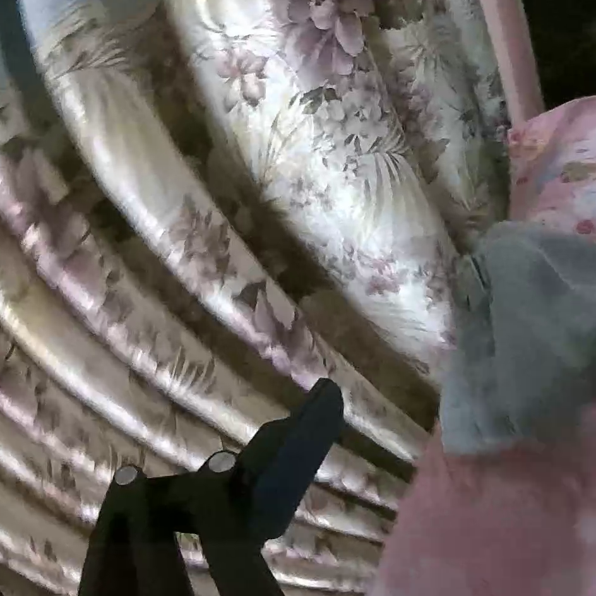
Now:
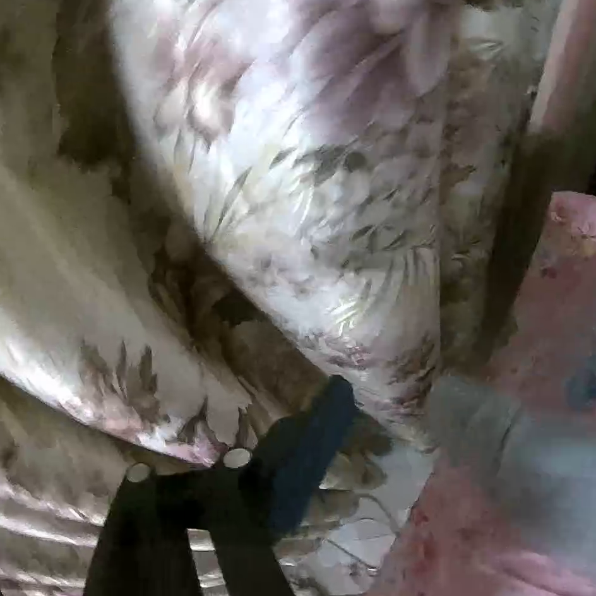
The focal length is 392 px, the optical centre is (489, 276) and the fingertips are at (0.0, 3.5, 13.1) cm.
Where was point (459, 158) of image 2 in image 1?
[430, 129]
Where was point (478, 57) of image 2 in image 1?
[409, 58]
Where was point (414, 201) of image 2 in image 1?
[375, 117]
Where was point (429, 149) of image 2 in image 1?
[373, 87]
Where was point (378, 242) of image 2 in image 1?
[361, 146]
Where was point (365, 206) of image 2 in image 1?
[345, 122]
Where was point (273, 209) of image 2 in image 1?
[295, 137]
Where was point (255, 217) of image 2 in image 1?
[286, 147]
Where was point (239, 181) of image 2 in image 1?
[274, 124]
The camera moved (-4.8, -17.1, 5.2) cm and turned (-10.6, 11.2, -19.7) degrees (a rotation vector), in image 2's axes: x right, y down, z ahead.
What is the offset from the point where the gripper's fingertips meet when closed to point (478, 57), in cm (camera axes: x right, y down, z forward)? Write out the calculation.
Match in image 1: (409, 58)
Lens distortion: too large to triangulate
Depth ≈ 26.1 cm
Right of the camera ≈ -0.8 cm
Down from the camera ≈ -16.4 cm
From the fingertips = (right, down, depth) − fingertips = (-0.8, -16.4, 26.1) − (0.0, 3.5, 13.1) = (-0.8, -19.9, 13.0) cm
Would closing now pinch that exact spot? no
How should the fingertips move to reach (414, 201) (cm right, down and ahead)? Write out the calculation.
Match in image 1: (375, 117)
Lens distortion: too large to triangulate
Depth ≈ 18.4 cm
Right of the camera = (x − centre x) × depth / focal length = (414 − 489) × 18.4 / 392 = -3.5 cm
Down from the camera = (y − centre y) × depth / focal length = (201 − 276) × 18.4 / 392 = -3.5 cm
From the fingertips = (right, down, depth) − fingertips = (-3.5, -3.5, 18.4) − (0.0, 3.5, 13.1) = (-3.5, -7.0, 5.3) cm
Would closing now pinch that exact spot? no
